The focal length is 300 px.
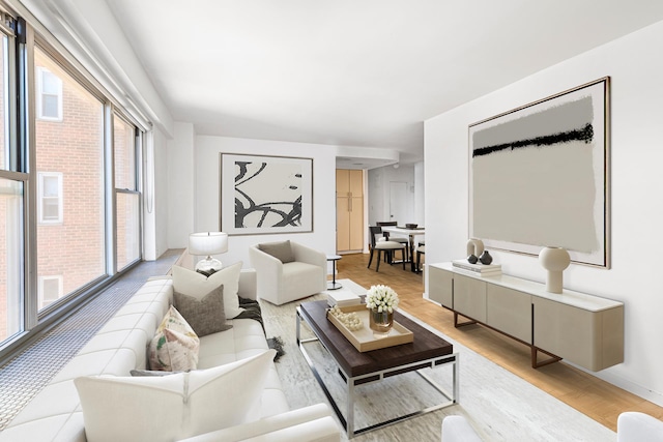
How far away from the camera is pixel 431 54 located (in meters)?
2.33

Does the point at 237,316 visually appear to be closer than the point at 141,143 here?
Yes

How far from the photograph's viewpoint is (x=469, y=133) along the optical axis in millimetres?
3393

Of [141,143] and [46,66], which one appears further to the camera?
[141,143]

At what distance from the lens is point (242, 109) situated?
12.1ft

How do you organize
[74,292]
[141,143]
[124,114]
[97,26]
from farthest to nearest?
1. [141,143]
2. [124,114]
3. [74,292]
4. [97,26]

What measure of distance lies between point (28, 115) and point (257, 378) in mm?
1591

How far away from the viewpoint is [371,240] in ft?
21.0

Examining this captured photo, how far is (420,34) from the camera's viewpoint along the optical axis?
6.74 ft

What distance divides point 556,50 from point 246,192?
4371mm

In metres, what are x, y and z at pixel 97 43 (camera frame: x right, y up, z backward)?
(-1.29, 0.98, -1.68)

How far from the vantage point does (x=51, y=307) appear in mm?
1666

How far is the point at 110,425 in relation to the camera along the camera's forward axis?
804 mm

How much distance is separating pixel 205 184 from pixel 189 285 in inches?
124

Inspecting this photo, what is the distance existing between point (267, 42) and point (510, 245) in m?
2.76

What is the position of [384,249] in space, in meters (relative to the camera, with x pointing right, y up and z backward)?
(1.06, -0.58, -6.06)

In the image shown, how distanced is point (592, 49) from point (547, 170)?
2.97 feet

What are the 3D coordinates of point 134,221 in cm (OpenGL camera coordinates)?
(-214, 0, -330)

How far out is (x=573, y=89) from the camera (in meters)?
2.38

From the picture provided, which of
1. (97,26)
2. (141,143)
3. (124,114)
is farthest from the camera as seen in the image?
(141,143)

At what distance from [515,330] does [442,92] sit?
232 cm

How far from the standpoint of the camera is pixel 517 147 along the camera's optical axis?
284 cm

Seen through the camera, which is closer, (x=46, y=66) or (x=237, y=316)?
(x=46, y=66)
